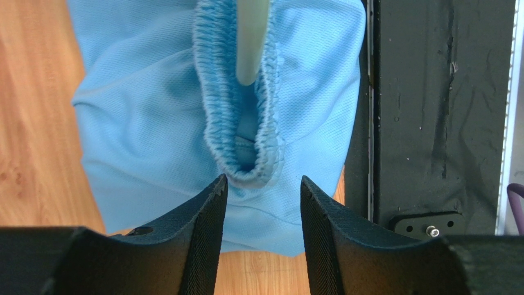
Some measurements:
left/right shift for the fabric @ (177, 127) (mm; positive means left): 58
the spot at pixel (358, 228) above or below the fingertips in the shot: below
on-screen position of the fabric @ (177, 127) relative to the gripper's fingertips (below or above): above
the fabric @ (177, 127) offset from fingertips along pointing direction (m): 0.043
